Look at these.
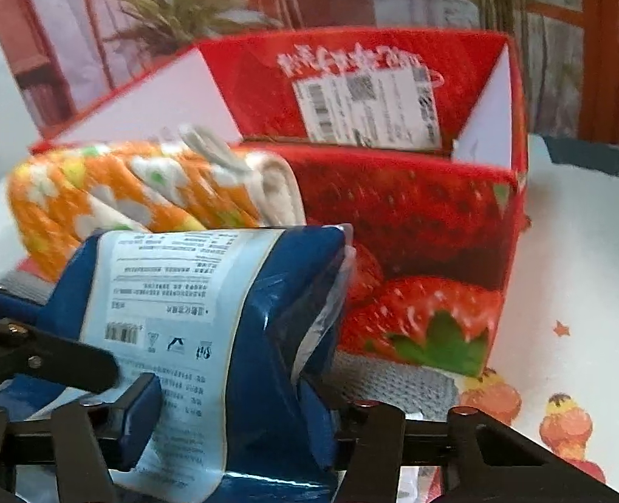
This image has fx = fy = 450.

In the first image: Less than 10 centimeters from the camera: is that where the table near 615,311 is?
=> no
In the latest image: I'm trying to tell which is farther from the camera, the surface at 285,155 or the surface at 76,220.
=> the surface at 76,220
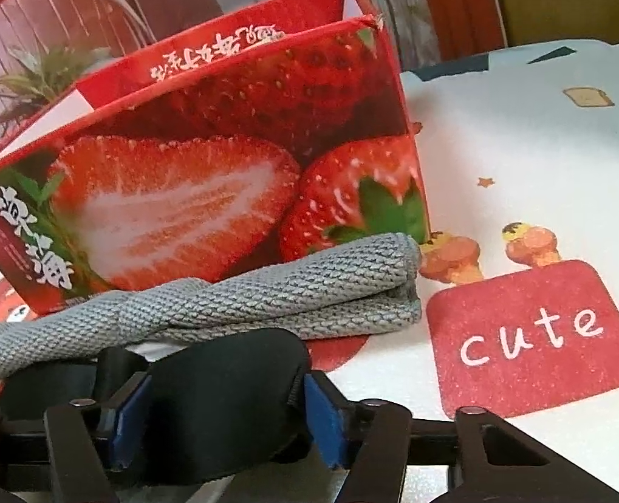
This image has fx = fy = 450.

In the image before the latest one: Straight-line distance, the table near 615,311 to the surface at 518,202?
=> 16.4 centimeters
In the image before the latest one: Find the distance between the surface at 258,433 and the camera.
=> 11.7 centimeters
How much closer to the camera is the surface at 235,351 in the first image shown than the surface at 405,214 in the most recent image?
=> 11.8 centimeters
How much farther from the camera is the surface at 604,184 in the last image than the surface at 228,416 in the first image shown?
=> 12.3 centimeters
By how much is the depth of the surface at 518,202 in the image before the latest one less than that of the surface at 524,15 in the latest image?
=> 37.2 centimeters
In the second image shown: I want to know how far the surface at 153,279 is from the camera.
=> 28.0 centimeters
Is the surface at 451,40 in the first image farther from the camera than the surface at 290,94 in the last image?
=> yes
